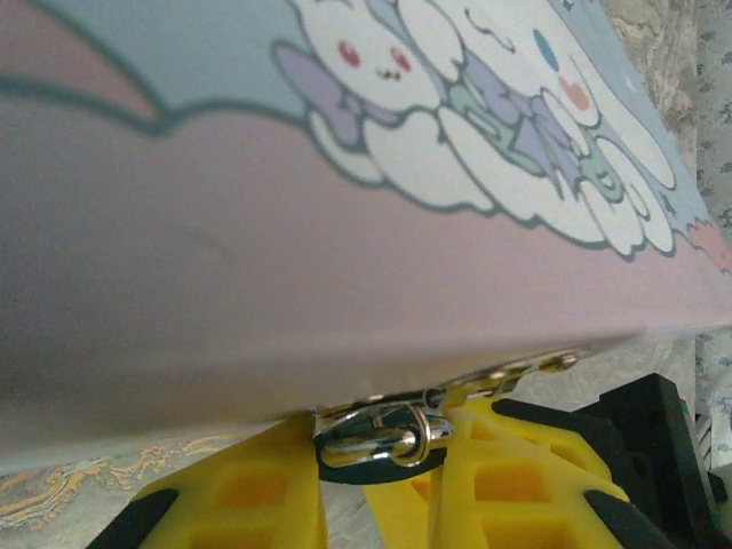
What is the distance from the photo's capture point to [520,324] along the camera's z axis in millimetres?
68

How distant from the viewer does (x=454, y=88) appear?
0.080 m

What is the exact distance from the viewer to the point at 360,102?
65 millimetres

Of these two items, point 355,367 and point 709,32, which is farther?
point 709,32

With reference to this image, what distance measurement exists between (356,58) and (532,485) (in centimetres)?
6.9

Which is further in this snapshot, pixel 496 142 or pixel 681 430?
pixel 681 430

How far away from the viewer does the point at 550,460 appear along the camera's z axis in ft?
0.228

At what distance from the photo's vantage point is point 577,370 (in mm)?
310

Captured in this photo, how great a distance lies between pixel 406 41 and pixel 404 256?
4.1cm

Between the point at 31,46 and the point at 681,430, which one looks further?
the point at 681,430

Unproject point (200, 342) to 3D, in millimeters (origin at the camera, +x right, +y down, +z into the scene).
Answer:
(-16, 7, 44)

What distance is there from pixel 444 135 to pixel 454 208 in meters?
0.014

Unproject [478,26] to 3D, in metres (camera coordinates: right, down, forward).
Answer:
(0.024, -0.052, 0.093)

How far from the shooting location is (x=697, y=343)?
20.45 inches

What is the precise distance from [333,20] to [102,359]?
5.6cm

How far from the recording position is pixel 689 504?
4.49 inches

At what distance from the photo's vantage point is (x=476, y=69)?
8.7cm

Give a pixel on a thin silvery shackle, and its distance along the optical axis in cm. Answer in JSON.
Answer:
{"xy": [384, 435], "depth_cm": 7.3}
